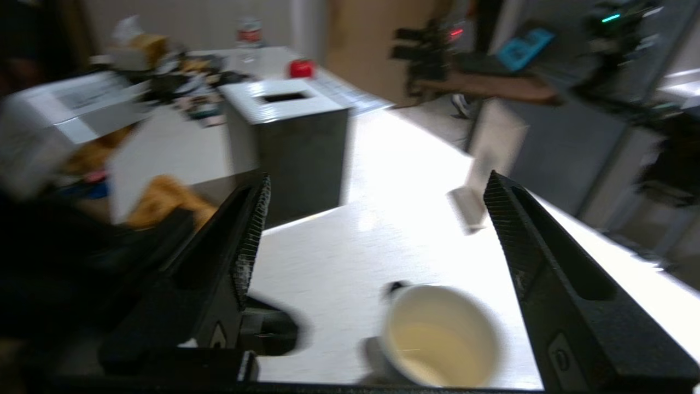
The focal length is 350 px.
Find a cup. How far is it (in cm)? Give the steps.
Location: (438, 341)
Endpoints: (380, 334), (496, 337)
Size in the image = √((496 - 380)² + (337 - 334)²) = 116 px
Actual size ≈ 8.8 cm
Depth = focal length × actual size / size in the image = 350 × 8.8 / 116 = 26.6 cm
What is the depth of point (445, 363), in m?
0.27
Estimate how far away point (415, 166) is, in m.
0.65
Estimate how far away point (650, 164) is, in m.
1.01
